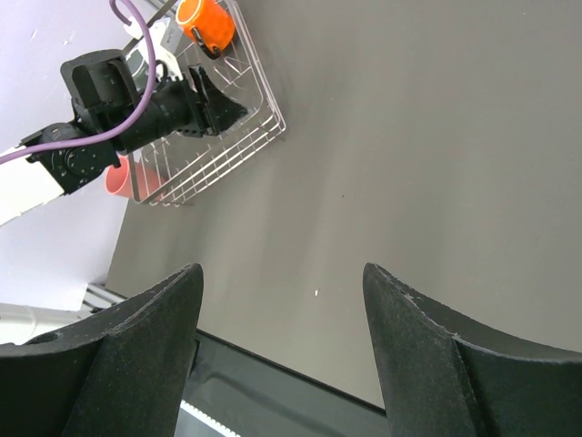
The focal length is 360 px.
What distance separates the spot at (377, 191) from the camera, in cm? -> around 51.2 cm
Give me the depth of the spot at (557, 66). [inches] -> around 16.7 in
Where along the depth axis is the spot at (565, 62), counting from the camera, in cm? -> around 42.1 cm
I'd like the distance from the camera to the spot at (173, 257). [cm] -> around 71.6 cm
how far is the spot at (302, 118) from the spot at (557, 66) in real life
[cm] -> around 35.6 cm
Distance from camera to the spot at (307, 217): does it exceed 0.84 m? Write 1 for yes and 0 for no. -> 0
